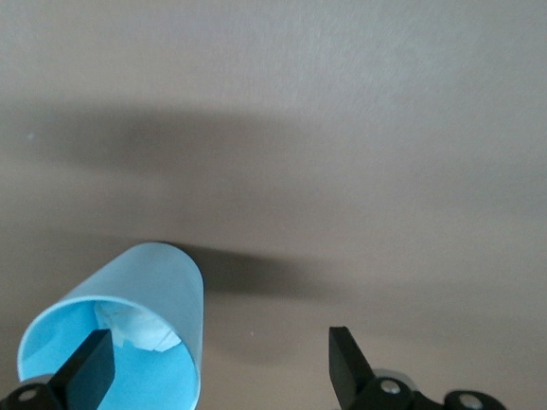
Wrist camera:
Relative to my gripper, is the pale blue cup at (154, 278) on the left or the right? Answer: left
